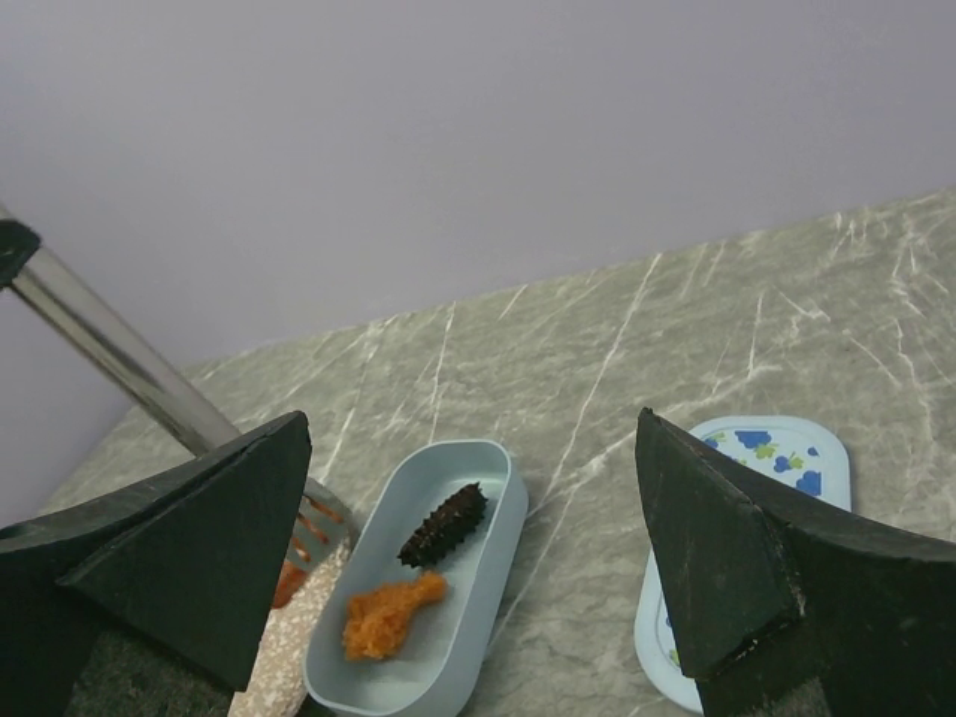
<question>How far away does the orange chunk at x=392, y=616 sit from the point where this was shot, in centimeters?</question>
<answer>It's roughly 35.1 centimeters from the lens.</answer>
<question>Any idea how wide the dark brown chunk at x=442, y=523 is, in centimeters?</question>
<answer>Roughly 3.0 centimeters.</answer>
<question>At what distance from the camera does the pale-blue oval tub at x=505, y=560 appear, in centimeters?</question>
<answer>36.8 centimeters.</answer>
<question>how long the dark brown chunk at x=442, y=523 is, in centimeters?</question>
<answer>Looks like 7.0 centimeters.</answer>
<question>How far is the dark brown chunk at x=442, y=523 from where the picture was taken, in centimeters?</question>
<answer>Approximately 39.9 centimeters.</answer>
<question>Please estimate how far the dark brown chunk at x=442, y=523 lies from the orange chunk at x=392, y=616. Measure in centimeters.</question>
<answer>It's about 7.0 centimeters.</answer>
